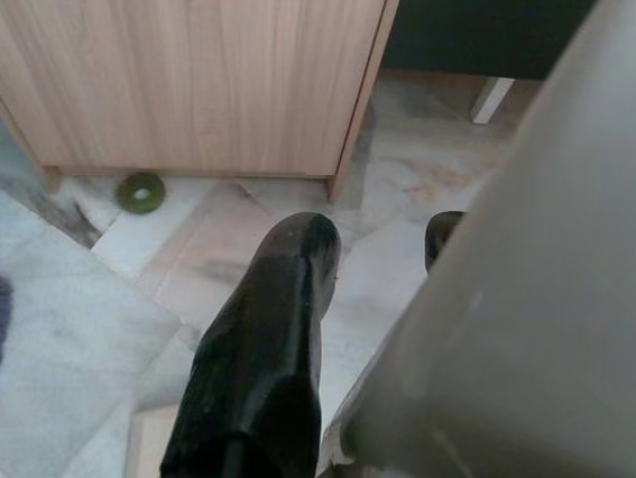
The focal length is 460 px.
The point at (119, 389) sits 27.3 in from the camera.
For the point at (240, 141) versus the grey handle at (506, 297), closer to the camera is the grey handle at (506, 297).
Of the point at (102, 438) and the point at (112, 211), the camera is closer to the point at (102, 438).
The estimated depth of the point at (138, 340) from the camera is 28.9 in.
